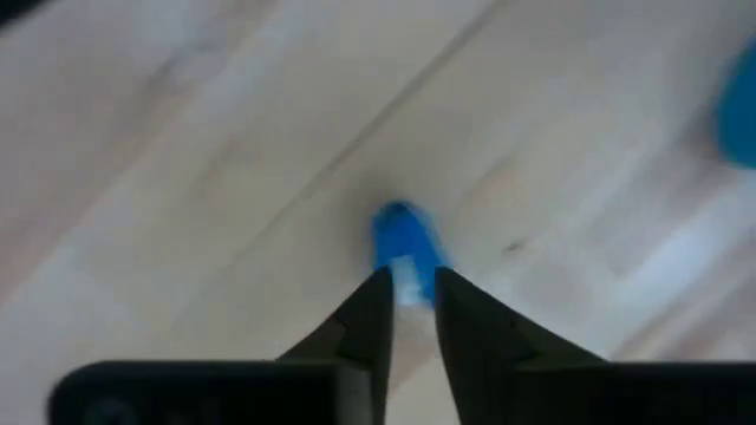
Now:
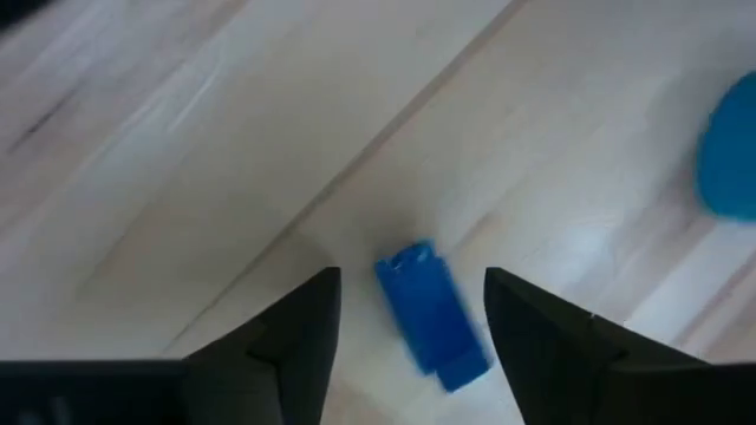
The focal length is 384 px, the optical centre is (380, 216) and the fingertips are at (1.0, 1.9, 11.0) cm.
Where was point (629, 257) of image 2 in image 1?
[644, 203]
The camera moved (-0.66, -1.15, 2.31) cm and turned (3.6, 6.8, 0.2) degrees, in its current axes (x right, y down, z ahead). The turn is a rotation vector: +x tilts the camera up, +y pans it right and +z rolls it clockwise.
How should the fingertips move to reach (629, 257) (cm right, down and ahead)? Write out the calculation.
Same point in image 1: (644, 203)
Lens distortion: small
Corrected for the turn = (644, 203) rotated by (-3.6, -6.8, -0.2) degrees = (582, 226)
Shift in x = 582 − 629 = -47 px
Pixels from centre = 582 − 380 = 202 px
Depth = (focal length × move right − pixels from centre × move ahead) / shift = (384 × (-0.66) − 202 × 2.31) / (-47) = (-253.44 − 466.62) / (-47) = -720.06 / (-47) = 15.3 cm
Right of the camera = (x − centre x) × depth / focal length = (629 − 380) × 15.3 / 384 = 9.9 cm
Down from the camera = (y − centre y) × depth / focal length = (257 − 216) × 15.3 / 384 = 1.6 cm
Offset = (right, down, depth) − fingertips = (9.9, 1.6, 15.3) − (1.0, 1.9, 11.0) = (8.9, -0.3, 4.3) cm
Between the fingers? no
